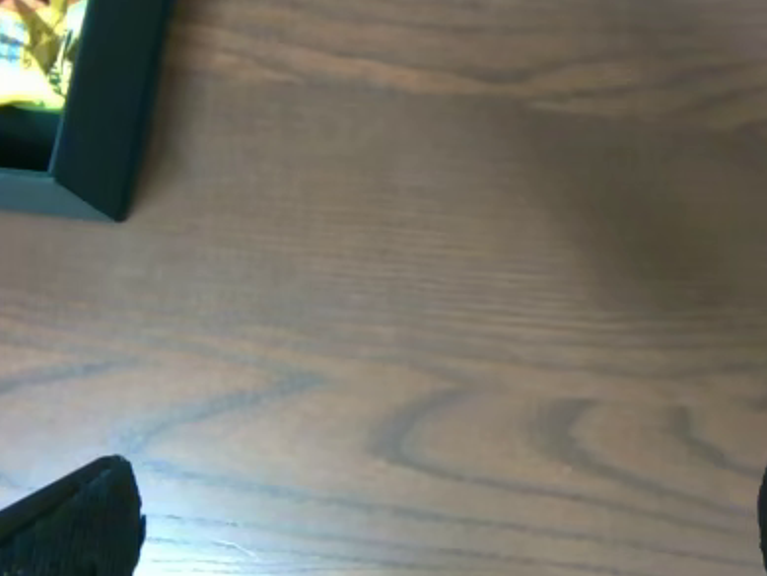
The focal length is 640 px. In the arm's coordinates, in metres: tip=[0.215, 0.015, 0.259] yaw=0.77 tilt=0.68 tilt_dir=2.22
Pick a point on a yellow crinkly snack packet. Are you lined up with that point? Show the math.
Yellow crinkly snack packet: at (14, 48)
Where the gripper would land, going straight down: (395, 450)
Offset right in the picture ≈ -0.211 m
Offset up in the picture ≈ 0.209 m
Picture right, in the arm's axes = (cos(yaw), sin(yaw)) = (cos(0.77), sin(0.77)) = (0.718, 0.696)
Picture up, in the arm's axes = (-sin(yaw), cos(yaw)) = (-0.696, 0.718)
Move = offset right × picture right + offset up × picture up = -0.211 × (0.718, 0.696) + 0.209 × (-0.696, 0.718) = (-0.297, 0.003) m
Target = tip + move = (0.215, 0.015) + (-0.297, 0.003) = (-0.082, 0.018) m
Distance to move = √((-0.297)² + 0.003²) = 0.297 m
Lined up (within 0.02 m)? 0.297 ≥ 0.02, so no
